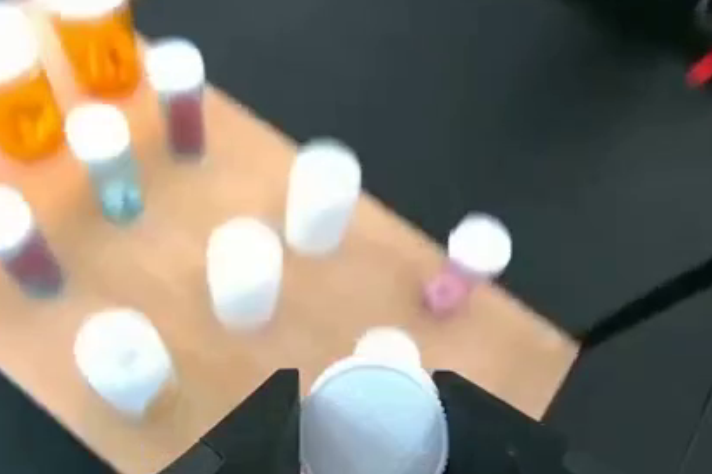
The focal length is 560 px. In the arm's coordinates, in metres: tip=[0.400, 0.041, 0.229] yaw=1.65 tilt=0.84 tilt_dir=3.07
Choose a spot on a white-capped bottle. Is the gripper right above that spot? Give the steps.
White-capped bottle: pixel (375, 434)
Spot straight below the gripper: (367, 394)
Gap right in the image ≈ -0.002 m
Gap up in the image ≈ -0.011 m
Image right, in the arm's axes = (cos(yaw), sin(yaw)) = (cos(1.65), sin(1.65)) = (-0.079, 0.997)
Image up, in the arm's axes = (-sin(yaw), cos(yaw)) = (-0.997, -0.079)
Move = gap right · image right + gap up · image up = -0.002 · (-0.079, 0.997) + (-0.011) · (-0.997, -0.079) = (0.011, -0.001) m
Goal = tip + move = (0.400, 0.041) + (0.011, -0.001) = (0.411, 0.040) m
Distance to move = √(0.011² + (-0.001)²) = 0.011 m
Lined up (within 0.02 m)? 0.011 < 0.02, so yes
